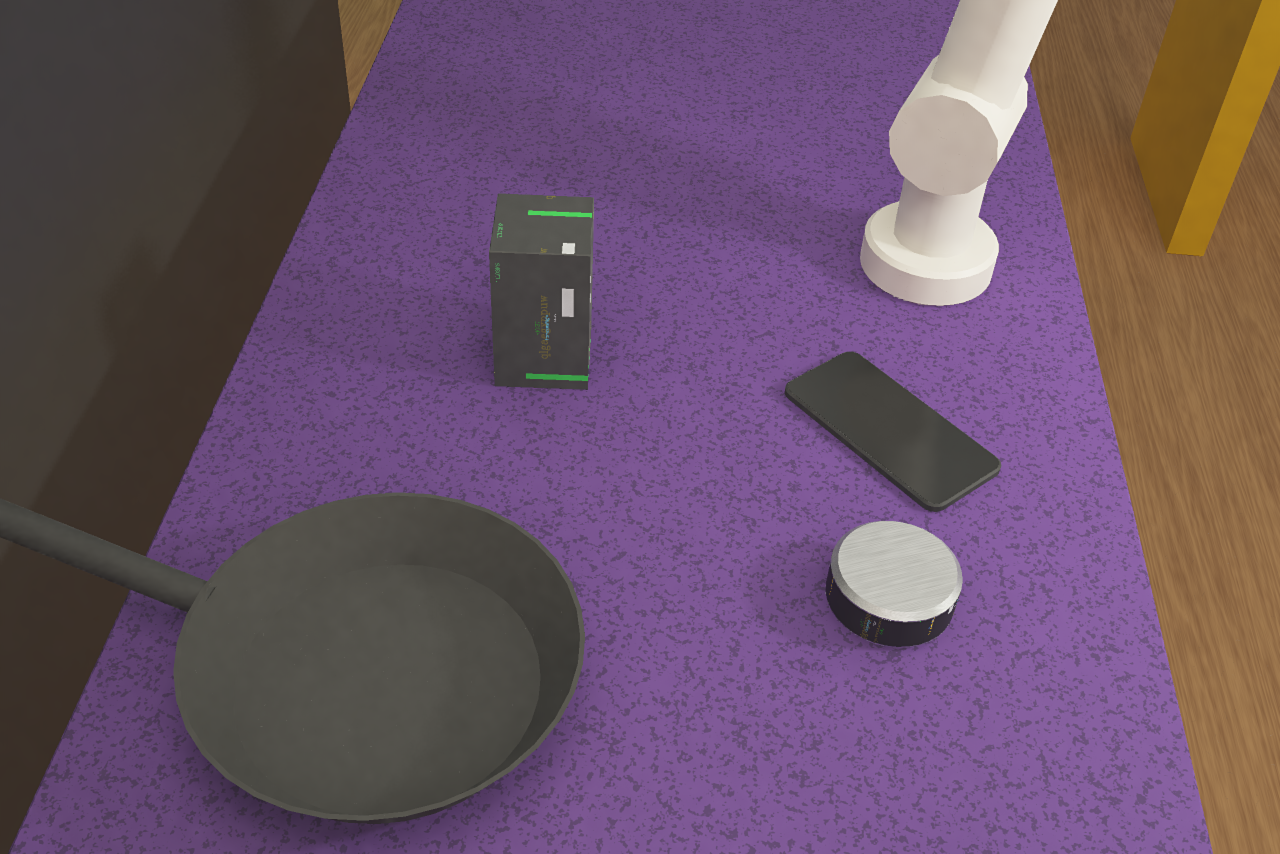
In camera coordinates, the box located at (541, 290) has a depth of 983 mm.
Relative to the camera, the can located at (893, 584) sits at a depth of 877 mm.
From the viewpoint of this photo, the pan located at (360, 650) is 860 mm away.
Weighing the surface at (529, 583) against the surface at (490, 419) for camera distance, the nearer is the surface at (529, 583).
